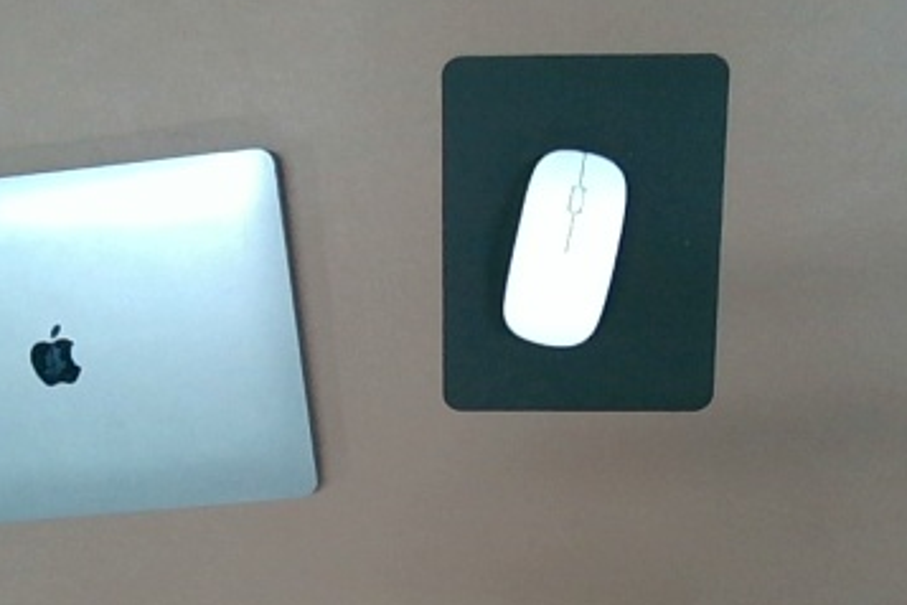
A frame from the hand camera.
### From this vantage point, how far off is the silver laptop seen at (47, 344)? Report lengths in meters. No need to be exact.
Approx. 0.60m.

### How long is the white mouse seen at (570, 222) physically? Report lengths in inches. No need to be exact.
Approx. 4in.

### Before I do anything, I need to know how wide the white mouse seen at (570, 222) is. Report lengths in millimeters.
Approx. 57mm.

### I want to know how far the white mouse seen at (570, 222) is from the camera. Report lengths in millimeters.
Approx. 557mm.

